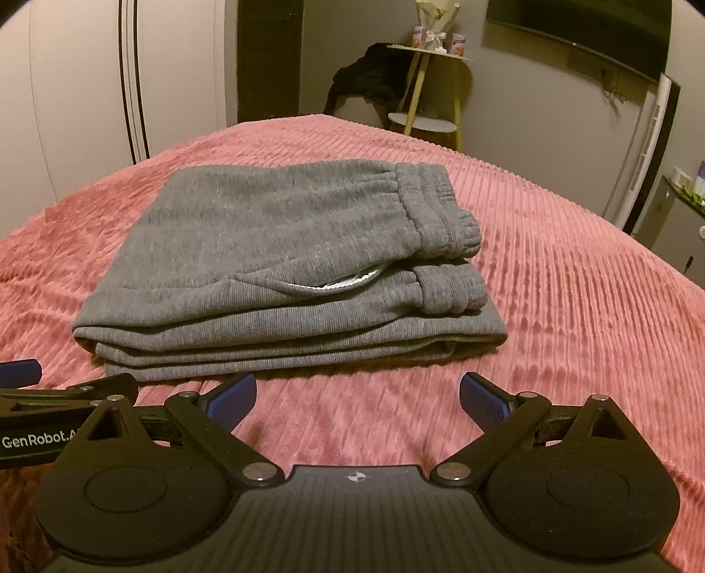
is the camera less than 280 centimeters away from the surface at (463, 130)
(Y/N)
Y
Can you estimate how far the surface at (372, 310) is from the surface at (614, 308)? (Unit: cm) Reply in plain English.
Roughly 31.0 centimeters.
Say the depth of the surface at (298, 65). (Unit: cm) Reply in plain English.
Around 219.7 centimeters.
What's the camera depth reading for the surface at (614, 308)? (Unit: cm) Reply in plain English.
Looks like 30.5 centimeters.
